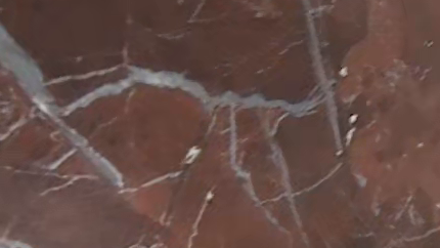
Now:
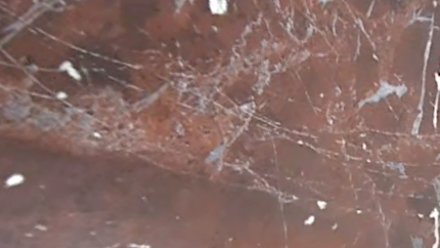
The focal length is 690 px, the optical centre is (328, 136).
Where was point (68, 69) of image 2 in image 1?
out of view
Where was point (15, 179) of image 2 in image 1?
out of view
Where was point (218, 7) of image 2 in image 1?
out of view
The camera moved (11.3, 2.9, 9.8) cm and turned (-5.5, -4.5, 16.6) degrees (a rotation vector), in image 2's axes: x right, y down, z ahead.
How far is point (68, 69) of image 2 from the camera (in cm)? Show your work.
Match in image 1: out of view, so can't triangulate
Depth ≈ 15.7 cm
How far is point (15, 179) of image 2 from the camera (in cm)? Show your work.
Match in image 1: out of view, so can't triangulate
Depth ≈ 15.1 cm
